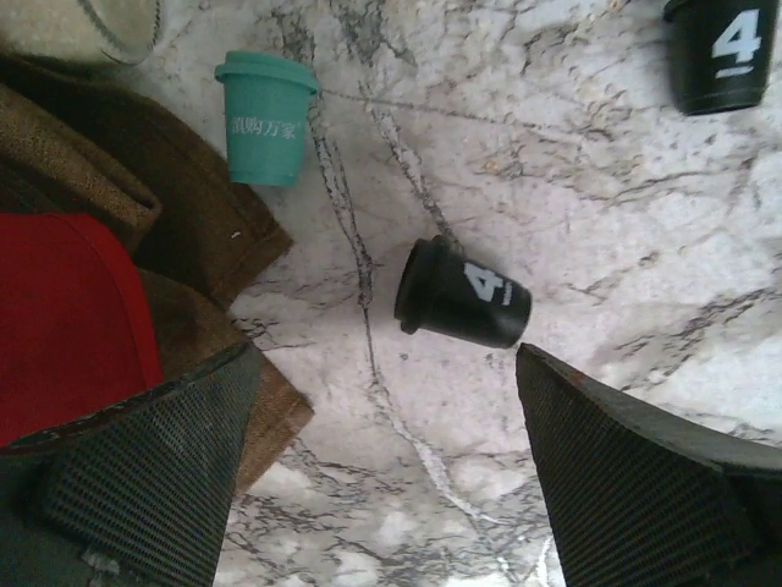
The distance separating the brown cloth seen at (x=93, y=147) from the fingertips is 11.4cm.
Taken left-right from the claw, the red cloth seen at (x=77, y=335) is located 8.0cm to the left.
